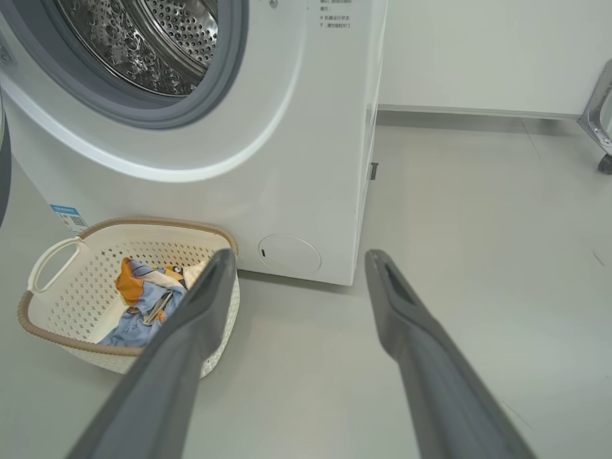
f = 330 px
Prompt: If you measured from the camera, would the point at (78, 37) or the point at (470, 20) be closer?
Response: point at (78, 37)

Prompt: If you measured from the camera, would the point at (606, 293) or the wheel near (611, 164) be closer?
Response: point at (606, 293)

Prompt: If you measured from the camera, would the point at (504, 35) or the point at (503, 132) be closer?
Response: point at (504, 35)

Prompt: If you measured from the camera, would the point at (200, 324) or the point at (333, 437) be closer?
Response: point at (200, 324)

